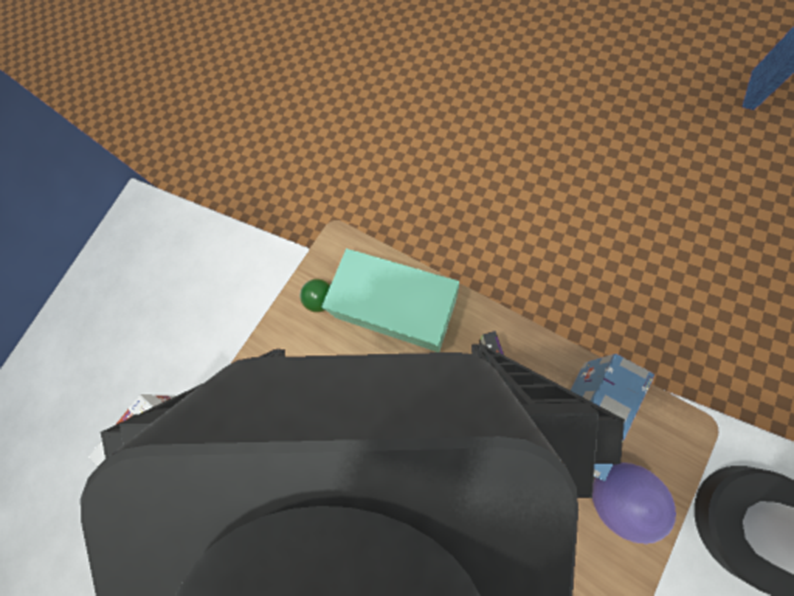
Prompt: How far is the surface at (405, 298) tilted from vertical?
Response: 90°.

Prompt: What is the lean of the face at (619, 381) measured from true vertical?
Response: 90°.

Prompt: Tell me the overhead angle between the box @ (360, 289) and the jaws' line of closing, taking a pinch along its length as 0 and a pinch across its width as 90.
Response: 21°.

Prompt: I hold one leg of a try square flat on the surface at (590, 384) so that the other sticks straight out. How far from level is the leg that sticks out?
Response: 0°.

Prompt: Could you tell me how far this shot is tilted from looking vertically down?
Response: 18°.

